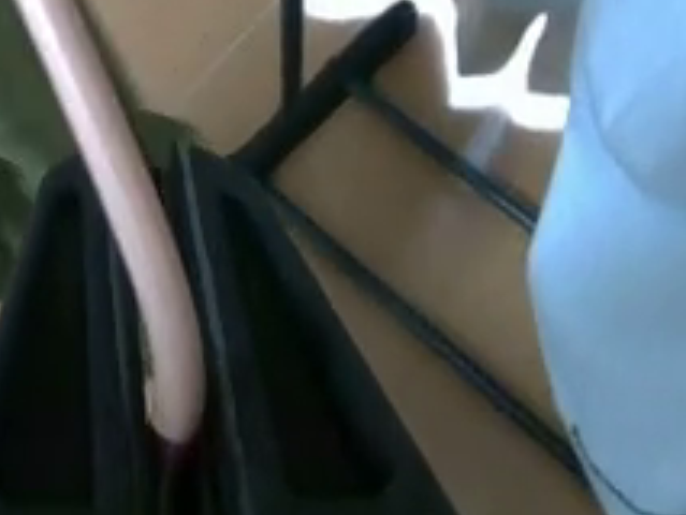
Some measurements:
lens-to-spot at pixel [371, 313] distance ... 113.8 cm
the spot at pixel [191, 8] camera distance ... 123.9 cm
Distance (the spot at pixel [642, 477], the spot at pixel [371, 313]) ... 45.6 cm
